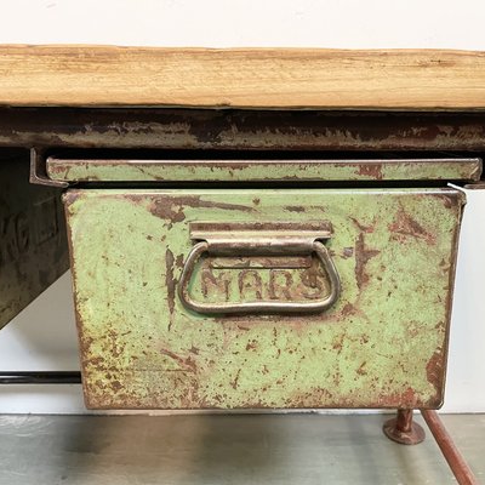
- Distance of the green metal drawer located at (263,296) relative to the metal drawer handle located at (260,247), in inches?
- 1.7 inches
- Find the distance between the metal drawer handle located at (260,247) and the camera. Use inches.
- 26.1 inches
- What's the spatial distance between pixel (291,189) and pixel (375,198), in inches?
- 2.6 inches
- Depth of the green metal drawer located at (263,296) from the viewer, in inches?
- 26.8 inches
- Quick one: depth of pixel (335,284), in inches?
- 26.3 inches
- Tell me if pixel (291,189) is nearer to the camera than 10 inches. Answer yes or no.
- No
